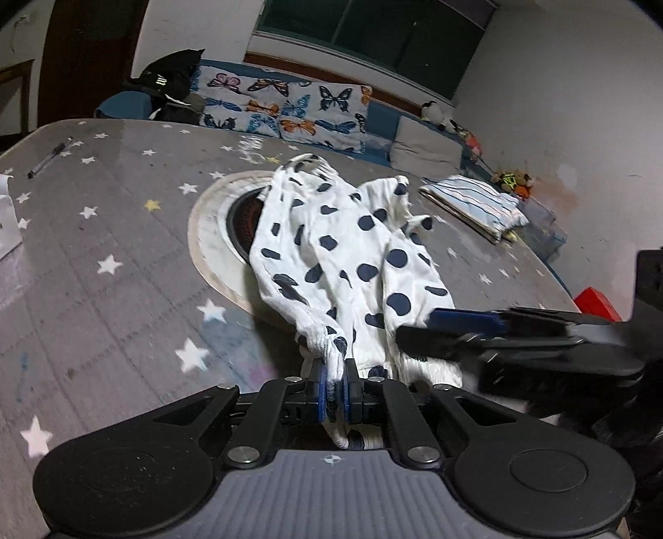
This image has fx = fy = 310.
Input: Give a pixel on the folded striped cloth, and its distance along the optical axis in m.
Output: (476, 203), 0.59 m
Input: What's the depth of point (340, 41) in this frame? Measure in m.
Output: 2.05 m
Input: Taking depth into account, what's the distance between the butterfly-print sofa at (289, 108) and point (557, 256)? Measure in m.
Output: 1.96 m
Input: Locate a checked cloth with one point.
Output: There isn't a checked cloth in this view.
